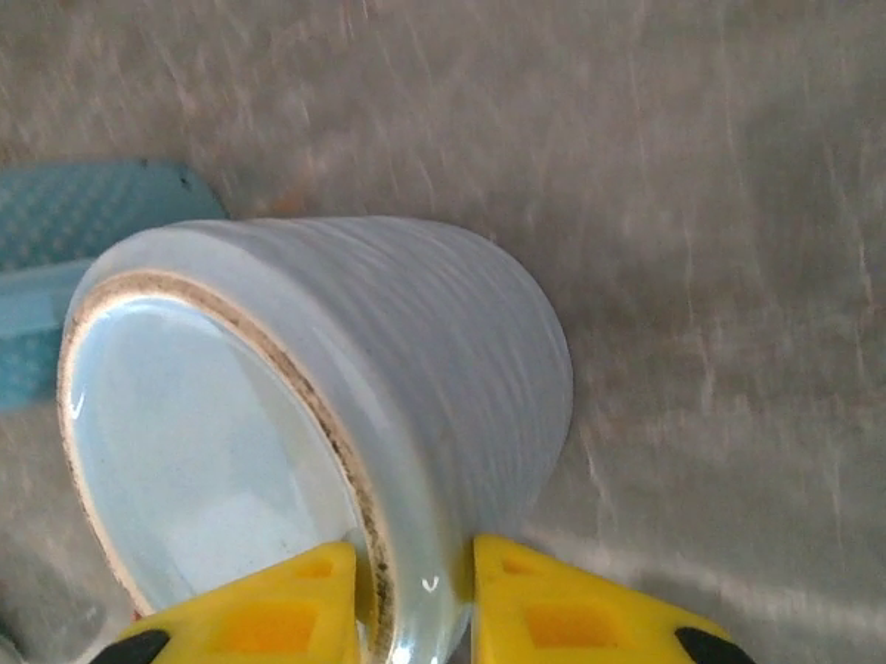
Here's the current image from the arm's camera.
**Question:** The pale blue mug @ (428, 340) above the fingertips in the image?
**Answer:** yes

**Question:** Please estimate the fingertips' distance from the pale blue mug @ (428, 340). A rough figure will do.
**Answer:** 4 centimetres

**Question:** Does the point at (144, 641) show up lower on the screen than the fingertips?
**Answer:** yes

